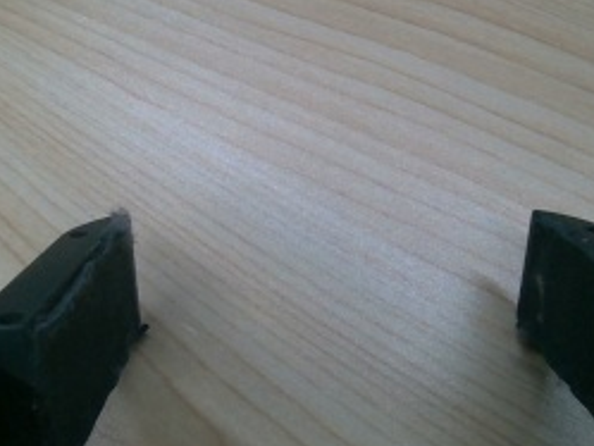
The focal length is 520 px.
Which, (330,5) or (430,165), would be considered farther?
(330,5)

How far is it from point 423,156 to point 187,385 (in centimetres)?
7.8

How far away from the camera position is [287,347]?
0.361ft

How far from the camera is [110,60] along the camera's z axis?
5.69 inches

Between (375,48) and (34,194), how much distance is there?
3.92 inches

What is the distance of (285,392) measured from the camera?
0.348 ft

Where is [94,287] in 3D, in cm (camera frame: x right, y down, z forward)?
(-2.9, 0.9, 7.4)

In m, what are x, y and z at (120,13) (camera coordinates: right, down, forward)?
(-0.053, -0.063, 0.153)

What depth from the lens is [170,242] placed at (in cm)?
12.0

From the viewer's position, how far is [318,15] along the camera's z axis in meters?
0.154

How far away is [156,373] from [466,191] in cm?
8.3

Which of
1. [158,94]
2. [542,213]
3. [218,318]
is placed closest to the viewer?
[542,213]

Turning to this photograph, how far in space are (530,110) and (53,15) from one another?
0.461ft

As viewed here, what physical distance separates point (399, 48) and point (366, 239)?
0.203ft

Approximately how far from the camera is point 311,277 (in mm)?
117

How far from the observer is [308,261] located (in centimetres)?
11.9

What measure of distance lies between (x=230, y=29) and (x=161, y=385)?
101 millimetres

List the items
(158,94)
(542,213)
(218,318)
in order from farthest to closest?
(158,94), (218,318), (542,213)

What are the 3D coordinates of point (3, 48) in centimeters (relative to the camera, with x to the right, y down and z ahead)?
(-8.5, -5.1, 14.6)

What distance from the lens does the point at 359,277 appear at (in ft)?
0.385

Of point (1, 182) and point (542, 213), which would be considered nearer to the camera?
point (542, 213)

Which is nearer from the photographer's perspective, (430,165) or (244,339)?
(244,339)

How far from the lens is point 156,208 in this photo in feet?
0.406
